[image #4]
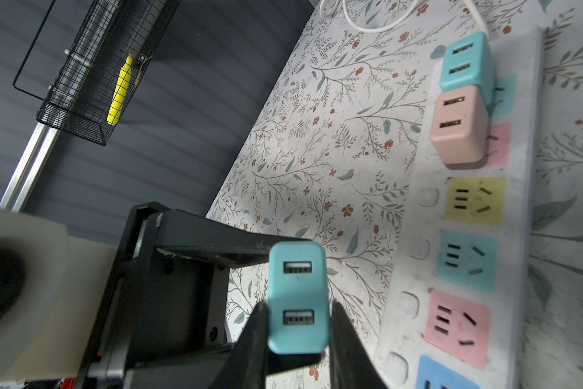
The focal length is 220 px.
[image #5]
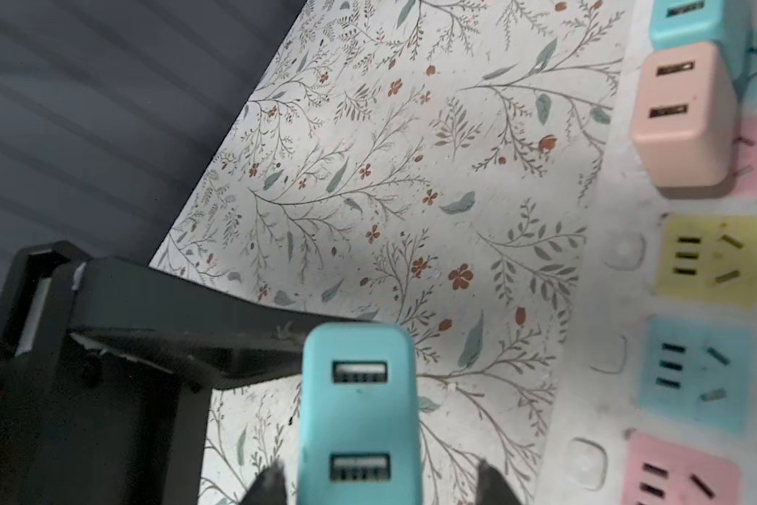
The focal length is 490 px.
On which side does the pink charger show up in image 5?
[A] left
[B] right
[B]

